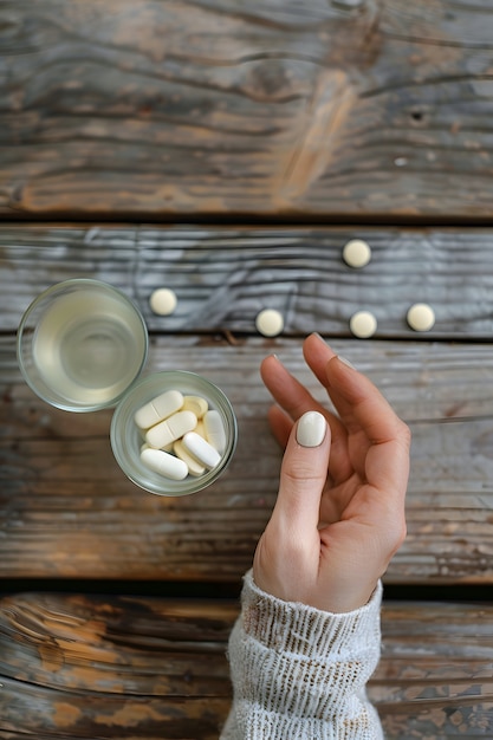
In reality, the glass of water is eight centimetres wide.
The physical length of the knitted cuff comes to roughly eight centimetres.
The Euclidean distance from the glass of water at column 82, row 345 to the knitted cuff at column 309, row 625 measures twenty-three centimetres.
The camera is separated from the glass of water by seventy centimetres.
